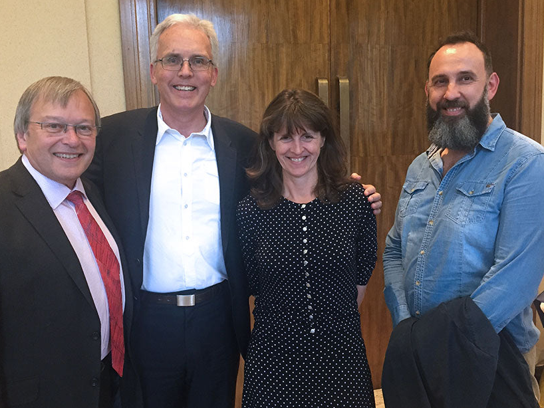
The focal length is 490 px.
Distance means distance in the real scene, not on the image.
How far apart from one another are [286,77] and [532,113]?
1.35 meters

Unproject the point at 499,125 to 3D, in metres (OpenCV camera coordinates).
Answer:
(0.69, -0.24, 1.47)

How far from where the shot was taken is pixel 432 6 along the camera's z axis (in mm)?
2755

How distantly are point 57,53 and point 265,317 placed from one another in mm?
1507

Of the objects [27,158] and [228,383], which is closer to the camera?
[27,158]

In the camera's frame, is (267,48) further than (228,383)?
Yes

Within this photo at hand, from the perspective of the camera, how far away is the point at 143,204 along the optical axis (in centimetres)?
164

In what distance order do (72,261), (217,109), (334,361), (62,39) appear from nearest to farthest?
(72,261) < (334,361) < (62,39) < (217,109)

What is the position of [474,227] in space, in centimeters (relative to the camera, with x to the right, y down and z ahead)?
(58, 7, 140)

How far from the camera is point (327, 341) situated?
152 cm

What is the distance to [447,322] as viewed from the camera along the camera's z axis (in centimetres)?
133

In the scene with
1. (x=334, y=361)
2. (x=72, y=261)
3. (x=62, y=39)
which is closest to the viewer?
(x=72, y=261)

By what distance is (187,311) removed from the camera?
163cm

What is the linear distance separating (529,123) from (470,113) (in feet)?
4.64

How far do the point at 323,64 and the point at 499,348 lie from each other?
5.81ft

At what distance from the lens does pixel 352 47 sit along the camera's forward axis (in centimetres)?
269

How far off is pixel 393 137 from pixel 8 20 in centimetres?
203

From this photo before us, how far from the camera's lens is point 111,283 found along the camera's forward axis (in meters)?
1.41

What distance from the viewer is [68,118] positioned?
4.29 feet

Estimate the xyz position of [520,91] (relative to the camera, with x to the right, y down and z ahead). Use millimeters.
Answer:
(1331, -604, 2603)

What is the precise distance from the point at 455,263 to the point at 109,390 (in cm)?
110

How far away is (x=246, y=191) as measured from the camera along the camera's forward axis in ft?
5.87
